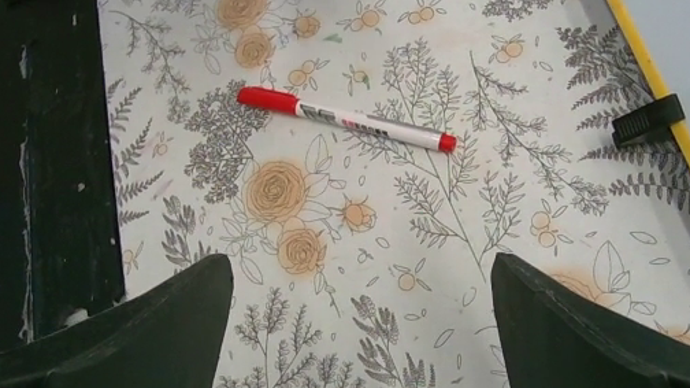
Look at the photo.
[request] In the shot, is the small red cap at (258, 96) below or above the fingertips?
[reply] above
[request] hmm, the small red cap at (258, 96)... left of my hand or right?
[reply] left
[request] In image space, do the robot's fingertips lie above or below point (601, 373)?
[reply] above
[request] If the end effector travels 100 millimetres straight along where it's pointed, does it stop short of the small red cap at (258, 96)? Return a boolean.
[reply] true
